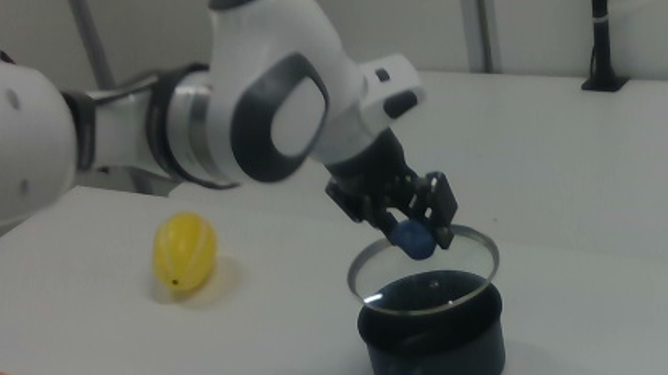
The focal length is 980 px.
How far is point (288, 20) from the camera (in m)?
0.804
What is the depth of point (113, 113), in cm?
80.2
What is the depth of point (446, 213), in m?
0.987
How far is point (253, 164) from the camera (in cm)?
79.1
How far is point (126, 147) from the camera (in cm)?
81.8
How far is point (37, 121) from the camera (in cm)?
60.8
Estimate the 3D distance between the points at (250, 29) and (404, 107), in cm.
17.3
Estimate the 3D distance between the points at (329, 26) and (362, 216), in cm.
25.5
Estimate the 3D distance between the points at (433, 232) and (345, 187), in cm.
11.4
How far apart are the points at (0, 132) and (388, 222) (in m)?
0.517
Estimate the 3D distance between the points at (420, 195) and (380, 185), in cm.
6.9
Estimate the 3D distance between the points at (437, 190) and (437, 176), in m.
0.015
